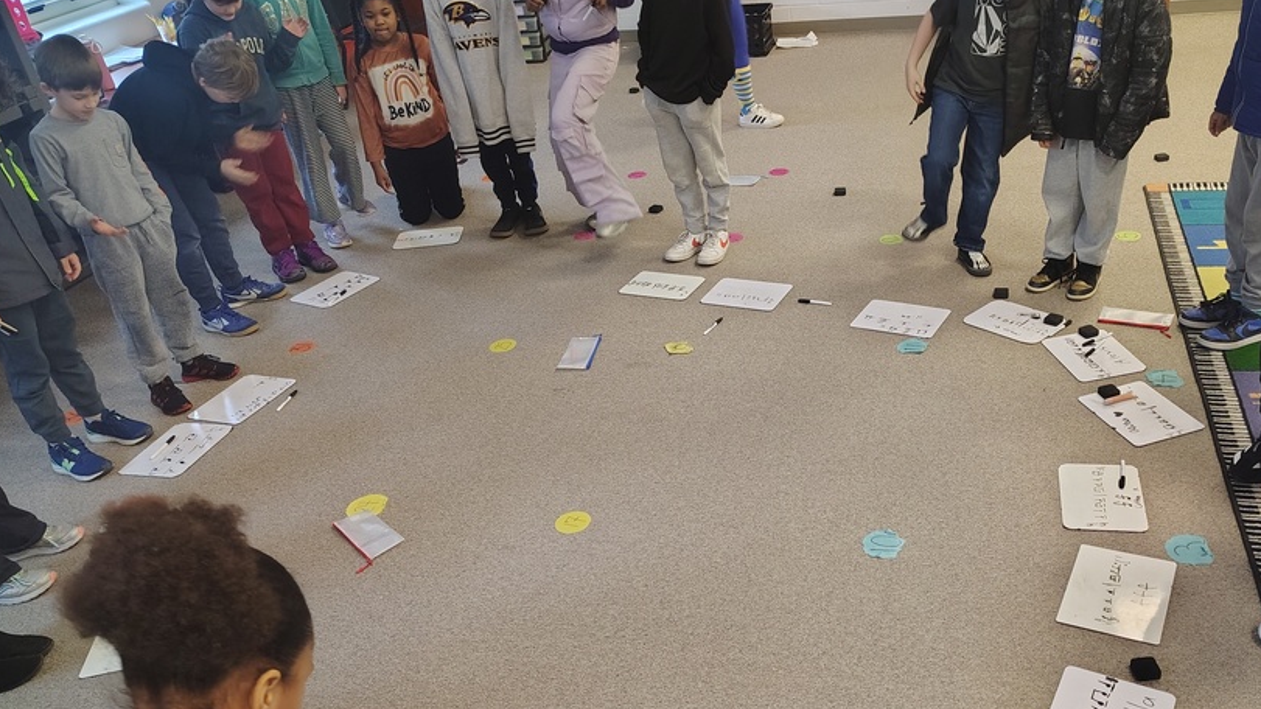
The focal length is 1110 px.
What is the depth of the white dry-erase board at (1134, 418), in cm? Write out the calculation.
Opposite edges: (1079, 398), (1205, 427)
Actual size parallel to the image plane ≈ 38.8 cm
Size in the image = √((1205 − 1079)² + (427 − 398)²) = 129 px
Distance = focal length × actual size / size in the image = 1110 × 38.8 / 129 = 333.9 cm
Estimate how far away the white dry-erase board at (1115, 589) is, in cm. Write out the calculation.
Opposite edges: (1066, 584), (1168, 608)
Actual size parallel to the image plane ≈ 25.3 cm
Size in the image = √((1168 − 1066)² + (608 − 584)²) = 105 px
Distance = focal length × actual size / size in the image = 1110 × 25.3 / 105 = 267.5 cm
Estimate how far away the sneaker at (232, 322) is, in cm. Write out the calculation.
Opposite edges: (200, 315), (258, 326)
Actual size parallel to the image plane ≈ 23.5 cm
Size in the image = √((258 − 200)² + (326 − 315)²) = 59 px
Distance = focal length × actual size / size in the image = 1110 × 23.5 / 59 = 442.1 cm
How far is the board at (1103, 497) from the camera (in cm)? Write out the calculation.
Opposite edges: (1059, 497), (1143, 498)
Actual size parallel to the image plane ≈ 23.2 cm
Size in the image = √((1143 − 1059)² + (498 − 497)²) = 84 px
Distance = focal length × actual size / size in the image = 1110 × 23.2 / 84 = 306.6 cm
